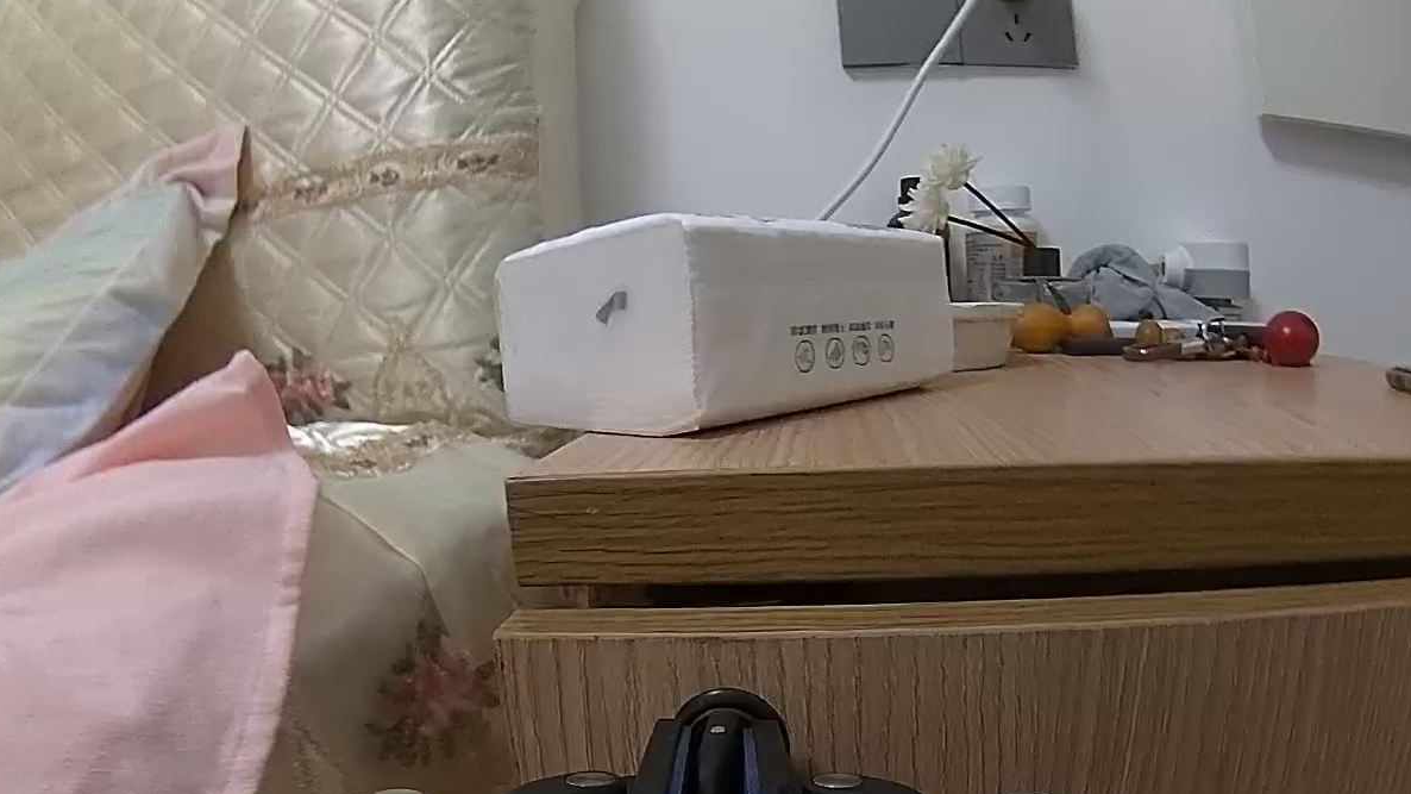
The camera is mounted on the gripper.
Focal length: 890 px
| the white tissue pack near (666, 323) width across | 5.4 cm |
